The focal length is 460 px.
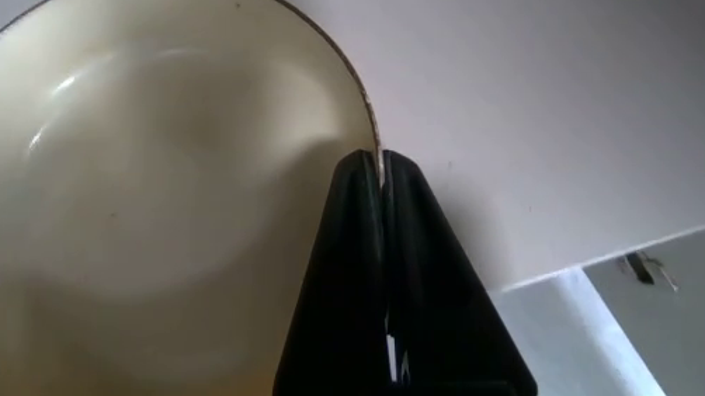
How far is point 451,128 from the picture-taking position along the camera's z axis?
0.147 metres

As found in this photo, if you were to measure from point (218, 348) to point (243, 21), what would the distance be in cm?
10.2

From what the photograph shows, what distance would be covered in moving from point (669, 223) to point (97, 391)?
176 mm

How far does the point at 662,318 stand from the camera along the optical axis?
323 millimetres

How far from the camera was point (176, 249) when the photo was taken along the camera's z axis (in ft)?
0.495

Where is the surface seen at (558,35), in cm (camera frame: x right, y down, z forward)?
(6.5, -5.2, 14.4)

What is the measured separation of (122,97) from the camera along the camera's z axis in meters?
0.153

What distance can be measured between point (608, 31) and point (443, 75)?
0.052m

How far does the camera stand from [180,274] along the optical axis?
0.150 metres

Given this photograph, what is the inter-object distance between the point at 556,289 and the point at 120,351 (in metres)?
0.480

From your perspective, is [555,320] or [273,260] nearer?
[273,260]

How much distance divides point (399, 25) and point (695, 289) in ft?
0.776

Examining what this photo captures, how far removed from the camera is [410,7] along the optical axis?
154mm

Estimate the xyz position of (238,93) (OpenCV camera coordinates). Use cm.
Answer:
(-3.8, -3.5, 14.9)

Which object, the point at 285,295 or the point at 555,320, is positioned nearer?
the point at 285,295

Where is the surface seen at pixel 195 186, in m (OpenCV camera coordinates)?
(-0.053, -0.004, 0.152)

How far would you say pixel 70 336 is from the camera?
0.472 feet

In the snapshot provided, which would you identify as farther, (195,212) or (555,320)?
(555,320)

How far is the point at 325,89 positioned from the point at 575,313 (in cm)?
47.6

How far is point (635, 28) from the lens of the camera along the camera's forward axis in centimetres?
14.1

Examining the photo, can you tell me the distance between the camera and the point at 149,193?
153mm
